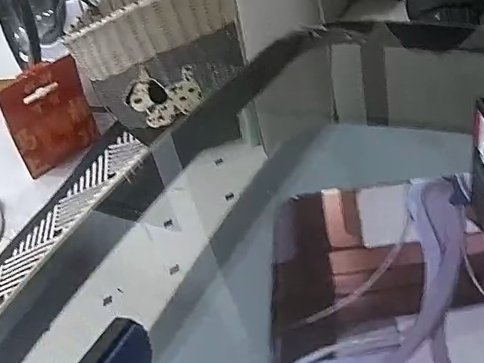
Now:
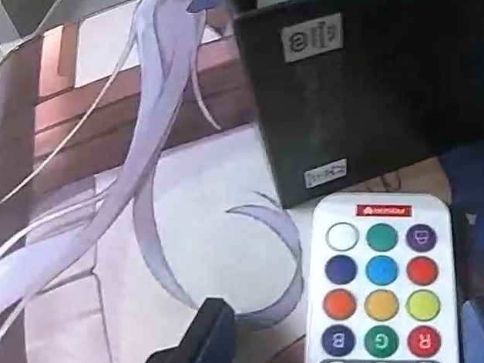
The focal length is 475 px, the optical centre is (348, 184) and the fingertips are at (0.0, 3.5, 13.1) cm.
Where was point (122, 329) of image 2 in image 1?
out of view
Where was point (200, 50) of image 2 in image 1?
[467, 238]
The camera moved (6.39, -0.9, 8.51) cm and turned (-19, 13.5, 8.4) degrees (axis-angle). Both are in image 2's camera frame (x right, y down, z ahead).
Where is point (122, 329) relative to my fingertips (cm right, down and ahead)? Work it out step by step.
Match in image 1: out of view, so can't triangulate
Estimated depth ≈ 12.7 cm
Right of the camera ≈ -6.8 cm
Down from the camera ≈ 4.4 cm
From the fingertips = (right, down, depth) - fingertips = (-6.8, 4.4, 12.7) - (0.0, 3.5, 13.1) = (-6.8, 0.9, -0.4) cm
Between the fingers? no
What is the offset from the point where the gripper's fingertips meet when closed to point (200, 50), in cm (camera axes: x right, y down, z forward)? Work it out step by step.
Match in image 1: (467, 238)
Lens distortion: too large to triangulate
Estimated depth ≈ 18.8 cm
Right of the camera ≈ -6.3 cm
Down from the camera ≈ -5.7 cm
From the fingertips = (right, down, depth) - fingertips = (-6.3, -5.7, 18.8) - (0.0, 3.5, 13.1) = (-6.3, -9.2, 5.7) cm
Between the fingers? no
